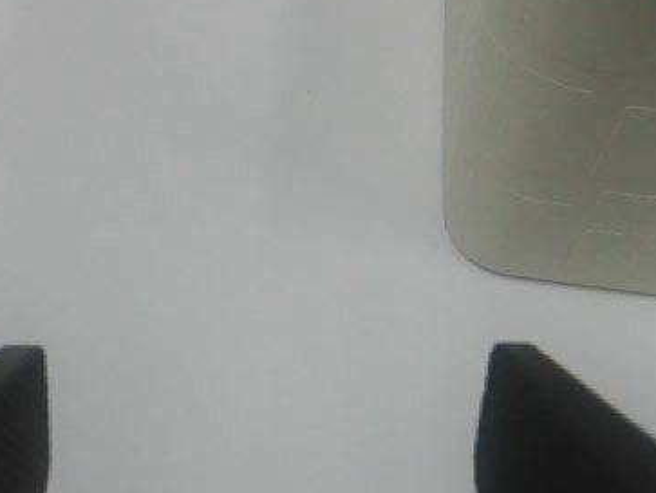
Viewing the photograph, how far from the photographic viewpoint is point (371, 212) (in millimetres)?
445

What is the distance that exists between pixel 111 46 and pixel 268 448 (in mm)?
250

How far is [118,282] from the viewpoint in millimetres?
408

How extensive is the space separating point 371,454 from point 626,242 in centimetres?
14.2

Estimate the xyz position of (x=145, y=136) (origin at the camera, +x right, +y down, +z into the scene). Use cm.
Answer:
(-9.4, -5.7, 45.9)

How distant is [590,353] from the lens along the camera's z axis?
0.413 metres

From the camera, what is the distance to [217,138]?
1.519 feet

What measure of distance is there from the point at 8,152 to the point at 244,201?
123mm

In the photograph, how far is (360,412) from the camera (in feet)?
1.263

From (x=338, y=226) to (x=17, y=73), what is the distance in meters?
0.198

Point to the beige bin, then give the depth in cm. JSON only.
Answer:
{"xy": [627, 134], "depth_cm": 34.6}

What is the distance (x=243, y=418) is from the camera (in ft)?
1.240

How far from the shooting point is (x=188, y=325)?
399mm

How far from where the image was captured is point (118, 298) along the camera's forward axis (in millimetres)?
403

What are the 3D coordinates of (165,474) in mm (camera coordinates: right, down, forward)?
(-64, 89, 362)

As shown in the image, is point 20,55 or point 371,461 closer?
point 371,461

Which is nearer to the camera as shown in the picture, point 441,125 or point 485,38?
point 485,38
